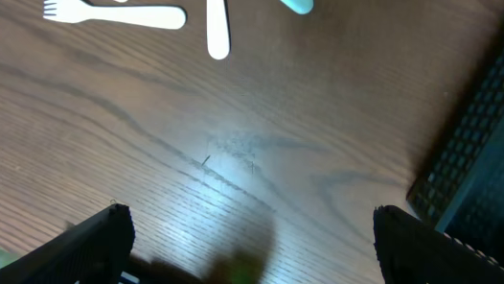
| gripper centering move for the white utensil @ (217,10) | left 3.3 centimeters, up 2.6 centimeters |
| range to the white utensil @ (217,10) | 31.8 centimeters |
